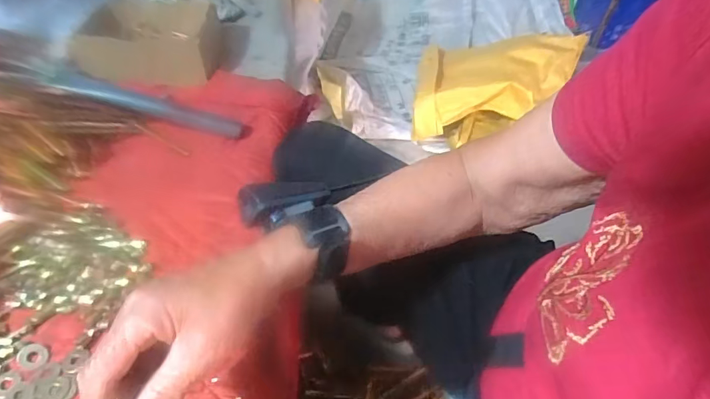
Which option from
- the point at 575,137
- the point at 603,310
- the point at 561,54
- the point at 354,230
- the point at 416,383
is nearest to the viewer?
the point at 603,310

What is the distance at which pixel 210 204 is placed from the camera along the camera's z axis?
1.634ft

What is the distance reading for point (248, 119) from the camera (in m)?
0.60

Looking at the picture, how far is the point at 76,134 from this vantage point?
0.55 metres

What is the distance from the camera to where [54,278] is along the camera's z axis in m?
0.42

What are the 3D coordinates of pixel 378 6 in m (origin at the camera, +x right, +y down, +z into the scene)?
(0.087, -0.711, 1.649)

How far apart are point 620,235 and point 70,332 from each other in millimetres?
445

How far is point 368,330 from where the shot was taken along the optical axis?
0.79m

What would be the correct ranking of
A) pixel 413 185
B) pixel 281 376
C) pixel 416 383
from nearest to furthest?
pixel 413 185, pixel 281 376, pixel 416 383

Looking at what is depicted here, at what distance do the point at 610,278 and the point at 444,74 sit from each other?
3.571 ft

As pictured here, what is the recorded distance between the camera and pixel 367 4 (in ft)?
5.43

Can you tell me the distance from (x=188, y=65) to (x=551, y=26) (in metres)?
1.43

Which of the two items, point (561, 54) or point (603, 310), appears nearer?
point (603, 310)

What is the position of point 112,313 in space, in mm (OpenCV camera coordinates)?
(-222, 104, 404)

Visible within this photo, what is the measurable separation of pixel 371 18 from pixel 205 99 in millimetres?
1141

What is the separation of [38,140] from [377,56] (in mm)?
1120

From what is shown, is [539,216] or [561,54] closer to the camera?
[539,216]

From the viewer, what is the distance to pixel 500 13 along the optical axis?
154.1cm

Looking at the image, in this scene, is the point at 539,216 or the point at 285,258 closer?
the point at 285,258

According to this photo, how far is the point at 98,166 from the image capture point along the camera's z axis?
54.9cm

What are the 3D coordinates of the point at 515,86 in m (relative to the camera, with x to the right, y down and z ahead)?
(0.407, -0.286, 1.131)

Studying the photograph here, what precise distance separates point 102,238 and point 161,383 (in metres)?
0.27

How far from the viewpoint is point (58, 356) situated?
381mm
